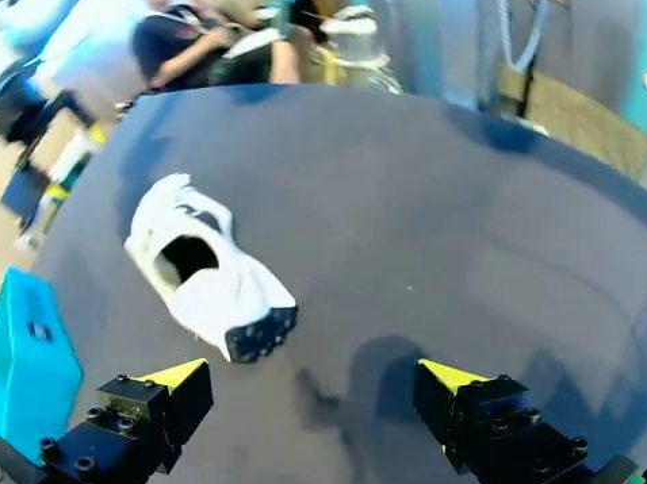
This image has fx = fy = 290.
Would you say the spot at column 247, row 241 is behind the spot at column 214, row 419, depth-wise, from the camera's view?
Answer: yes
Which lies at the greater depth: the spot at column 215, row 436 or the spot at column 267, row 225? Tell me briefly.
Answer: the spot at column 267, row 225
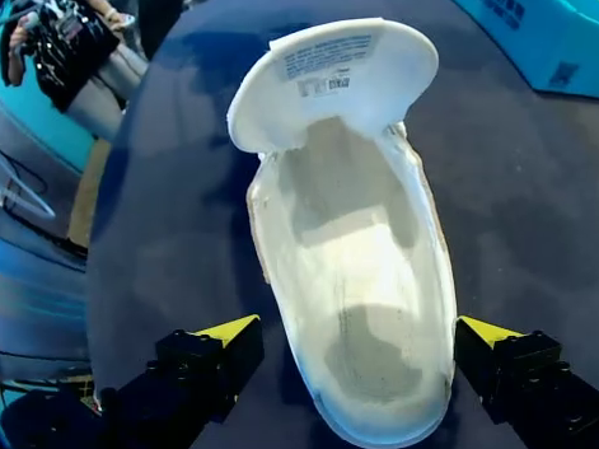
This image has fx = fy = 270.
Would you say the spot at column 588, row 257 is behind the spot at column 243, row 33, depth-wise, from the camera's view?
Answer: no
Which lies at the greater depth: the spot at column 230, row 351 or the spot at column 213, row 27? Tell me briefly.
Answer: the spot at column 213, row 27
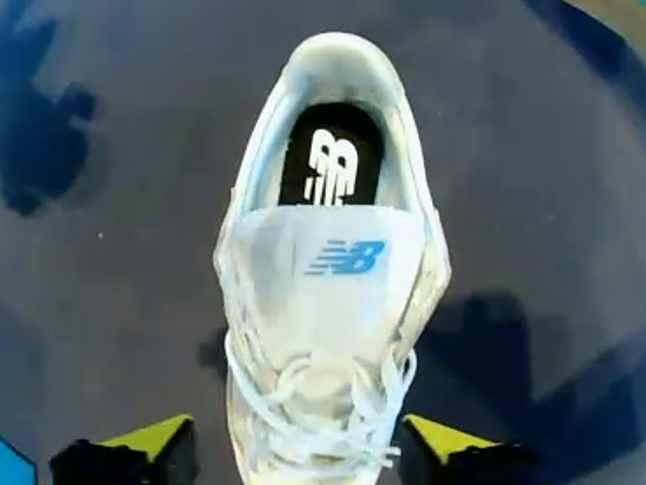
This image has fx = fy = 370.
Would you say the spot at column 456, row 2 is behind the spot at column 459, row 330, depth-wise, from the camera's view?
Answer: yes
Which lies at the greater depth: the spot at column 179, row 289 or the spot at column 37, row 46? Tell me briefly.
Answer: the spot at column 37, row 46
